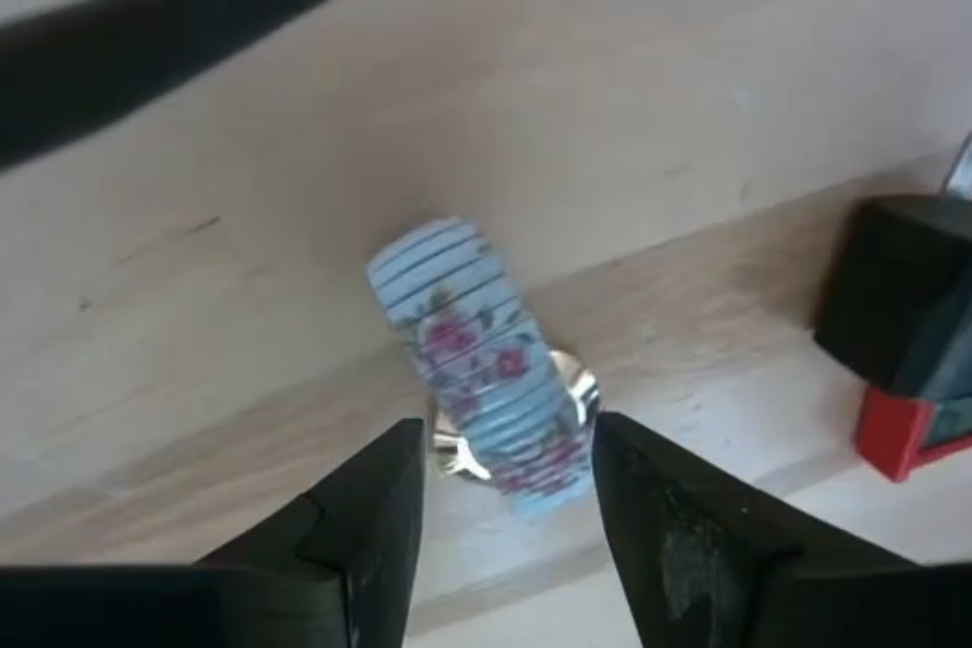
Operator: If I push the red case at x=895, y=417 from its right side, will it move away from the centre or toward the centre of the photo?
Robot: Toward the centre.
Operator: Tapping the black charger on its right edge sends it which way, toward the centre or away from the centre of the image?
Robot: Toward the centre.
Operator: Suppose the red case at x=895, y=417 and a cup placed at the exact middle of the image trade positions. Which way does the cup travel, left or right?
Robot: Right.
